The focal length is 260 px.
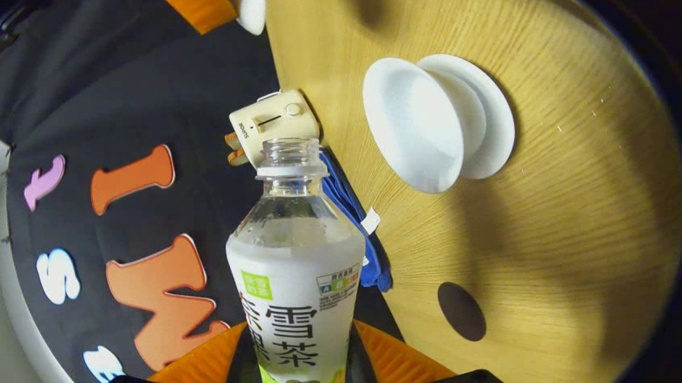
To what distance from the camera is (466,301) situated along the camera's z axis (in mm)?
244

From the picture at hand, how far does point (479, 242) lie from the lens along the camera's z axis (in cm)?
20.0

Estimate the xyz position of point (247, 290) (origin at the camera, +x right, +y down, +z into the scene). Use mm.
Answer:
(-35, 43, 88)

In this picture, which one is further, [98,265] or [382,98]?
[98,265]

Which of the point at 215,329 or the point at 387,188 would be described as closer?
the point at 387,188

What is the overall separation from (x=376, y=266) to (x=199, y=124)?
0.586 metres

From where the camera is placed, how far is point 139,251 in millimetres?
512

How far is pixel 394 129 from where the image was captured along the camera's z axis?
0.156 metres

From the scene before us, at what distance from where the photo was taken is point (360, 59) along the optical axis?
0.791 ft

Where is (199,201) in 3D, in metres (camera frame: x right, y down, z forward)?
(-0.369, 0.026, 0.604)

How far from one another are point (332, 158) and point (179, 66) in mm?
501

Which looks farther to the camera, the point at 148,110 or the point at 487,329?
the point at 148,110

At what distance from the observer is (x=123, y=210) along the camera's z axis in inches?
21.59

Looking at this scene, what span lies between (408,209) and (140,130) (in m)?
0.711

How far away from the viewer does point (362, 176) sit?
42.7cm

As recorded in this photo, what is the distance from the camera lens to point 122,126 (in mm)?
516

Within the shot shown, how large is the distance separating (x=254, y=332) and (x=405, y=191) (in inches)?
9.79
